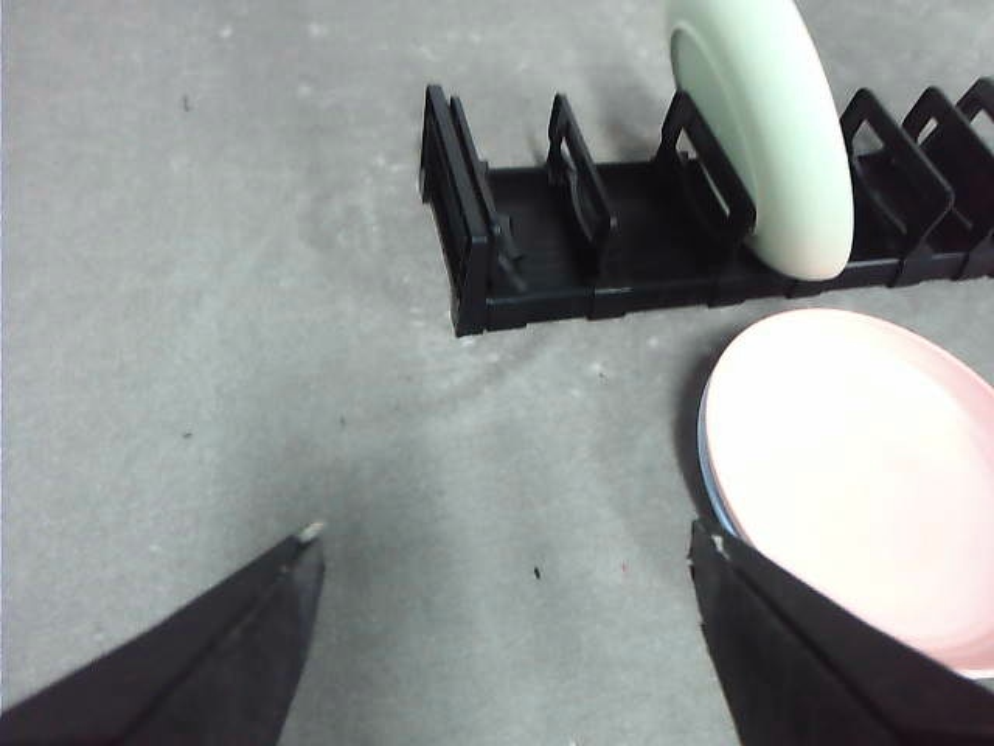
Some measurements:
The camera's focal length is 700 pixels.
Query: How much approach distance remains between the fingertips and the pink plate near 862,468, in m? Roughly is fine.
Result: 0.24 m or so.
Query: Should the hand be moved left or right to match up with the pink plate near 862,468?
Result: right
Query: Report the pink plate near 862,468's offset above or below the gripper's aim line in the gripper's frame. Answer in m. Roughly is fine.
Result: You'd move 0.11 m down.
